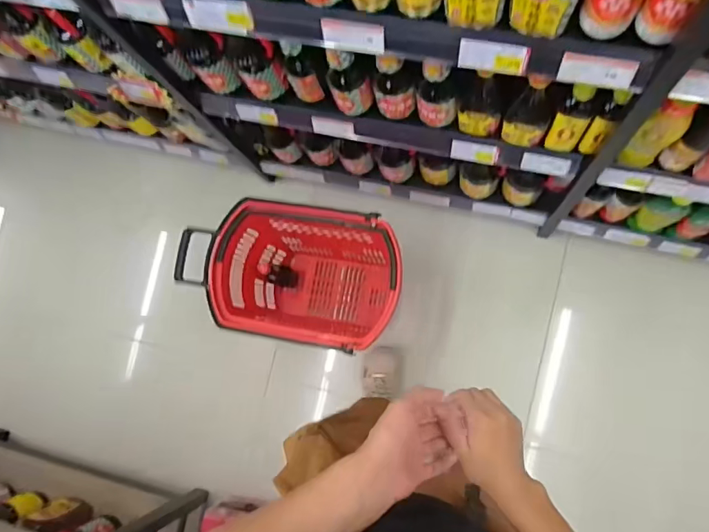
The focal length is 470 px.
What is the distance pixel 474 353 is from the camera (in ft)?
4.419

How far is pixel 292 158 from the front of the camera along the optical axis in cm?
138.3

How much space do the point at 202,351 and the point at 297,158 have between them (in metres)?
1.375

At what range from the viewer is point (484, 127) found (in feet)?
3.055

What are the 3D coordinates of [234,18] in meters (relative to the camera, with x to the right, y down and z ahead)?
(-0.177, -0.367, 0.758)

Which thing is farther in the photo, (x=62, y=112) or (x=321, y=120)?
(x=62, y=112)

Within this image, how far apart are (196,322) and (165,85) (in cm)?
146.5

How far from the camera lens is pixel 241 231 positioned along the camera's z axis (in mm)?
1232

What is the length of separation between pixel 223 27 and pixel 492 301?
0.960 m

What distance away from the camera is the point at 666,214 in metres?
1.087

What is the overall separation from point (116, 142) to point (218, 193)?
34.6 centimetres

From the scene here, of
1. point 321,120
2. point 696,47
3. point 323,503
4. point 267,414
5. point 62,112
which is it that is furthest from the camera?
point 267,414

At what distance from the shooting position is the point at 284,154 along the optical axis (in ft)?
4.507

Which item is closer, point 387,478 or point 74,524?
point 387,478

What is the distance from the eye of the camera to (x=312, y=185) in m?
1.483

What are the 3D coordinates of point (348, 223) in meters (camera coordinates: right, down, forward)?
(-0.011, -0.096, 1.146)

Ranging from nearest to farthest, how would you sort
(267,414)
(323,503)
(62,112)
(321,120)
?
(323,503) → (321,120) → (62,112) → (267,414)

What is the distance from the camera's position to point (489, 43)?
671 millimetres

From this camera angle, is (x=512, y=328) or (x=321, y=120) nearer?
(x=321, y=120)

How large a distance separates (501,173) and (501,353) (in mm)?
522

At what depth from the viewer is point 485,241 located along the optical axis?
1388mm

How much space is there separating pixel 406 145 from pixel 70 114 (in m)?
1.082

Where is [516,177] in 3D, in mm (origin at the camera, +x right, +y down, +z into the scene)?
(397, -210, 1152)
